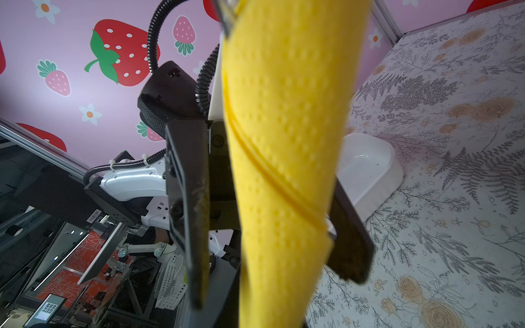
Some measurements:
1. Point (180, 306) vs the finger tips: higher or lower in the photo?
lower
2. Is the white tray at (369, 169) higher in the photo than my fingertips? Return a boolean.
true
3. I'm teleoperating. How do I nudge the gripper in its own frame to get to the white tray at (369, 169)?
right: 254mm, down: 118mm, forward: 301mm
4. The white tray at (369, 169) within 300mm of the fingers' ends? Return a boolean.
false
